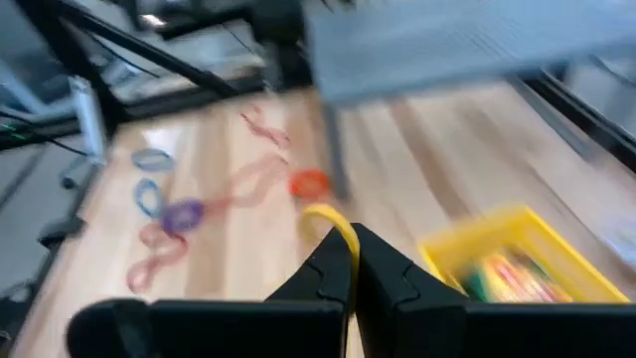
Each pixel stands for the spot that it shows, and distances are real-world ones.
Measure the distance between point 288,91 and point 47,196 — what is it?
2.00 meters

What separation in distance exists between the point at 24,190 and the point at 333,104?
2.45m

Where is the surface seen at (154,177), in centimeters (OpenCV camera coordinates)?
(-26.0, -0.5, 51.0)

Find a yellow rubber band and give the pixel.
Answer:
(344, 230)

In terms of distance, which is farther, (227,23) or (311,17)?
(227,23)

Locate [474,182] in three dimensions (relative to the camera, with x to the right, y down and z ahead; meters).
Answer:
(0.196, 0.002, 0.403)

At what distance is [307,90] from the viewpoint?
61.7 cm

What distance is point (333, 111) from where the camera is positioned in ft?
1.02

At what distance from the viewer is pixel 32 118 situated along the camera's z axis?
0.66 meters

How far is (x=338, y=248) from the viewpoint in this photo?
83 millimetres

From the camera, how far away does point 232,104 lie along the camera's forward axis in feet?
2.05

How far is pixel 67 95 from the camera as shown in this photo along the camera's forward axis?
1541 mm

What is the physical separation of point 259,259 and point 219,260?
51mm

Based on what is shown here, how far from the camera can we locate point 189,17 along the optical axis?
2.684ft

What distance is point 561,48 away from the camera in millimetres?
300

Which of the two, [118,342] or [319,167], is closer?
[118,342]

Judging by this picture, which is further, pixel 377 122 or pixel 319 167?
pixel 377 122

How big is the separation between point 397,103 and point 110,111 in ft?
1.75
